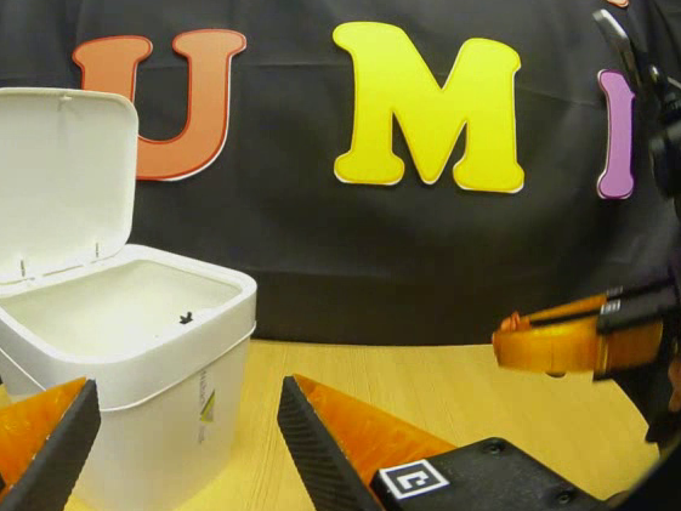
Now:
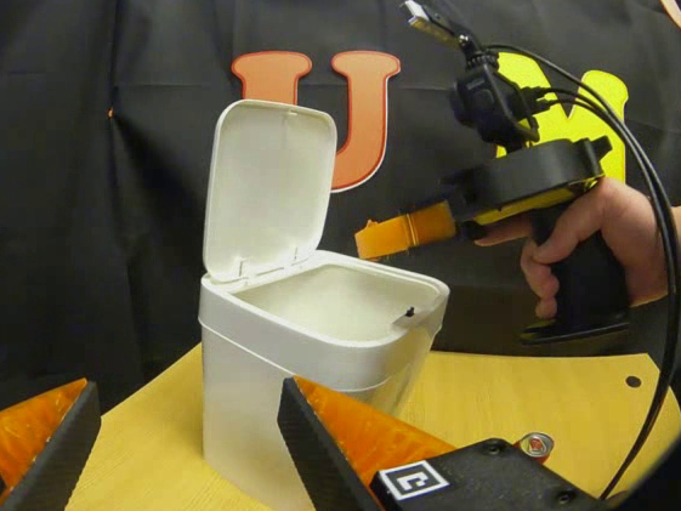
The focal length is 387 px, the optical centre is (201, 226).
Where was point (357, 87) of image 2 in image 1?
[198, 68]
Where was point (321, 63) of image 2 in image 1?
[162, 45]
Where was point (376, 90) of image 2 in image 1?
[219, 69]
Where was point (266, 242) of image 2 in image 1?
[54, 239]
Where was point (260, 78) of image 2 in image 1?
[99, 65]
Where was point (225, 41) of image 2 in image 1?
[69, 30]
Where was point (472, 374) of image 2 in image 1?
[350, 368]
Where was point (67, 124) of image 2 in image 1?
out of view
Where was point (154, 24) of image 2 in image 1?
[2, 16]
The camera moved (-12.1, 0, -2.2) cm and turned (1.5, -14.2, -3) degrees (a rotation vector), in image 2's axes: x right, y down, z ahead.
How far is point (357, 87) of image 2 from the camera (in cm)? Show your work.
Same point in image 1: (198, 68)
Lens distortion: too large to triangulate
Estimated depth ≈ 61.4 cm
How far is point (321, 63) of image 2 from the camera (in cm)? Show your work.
Same point in image 1: (162, 45)
Lens distortion: too large to triangulate
Estimated depth ≈ 63.6 cm
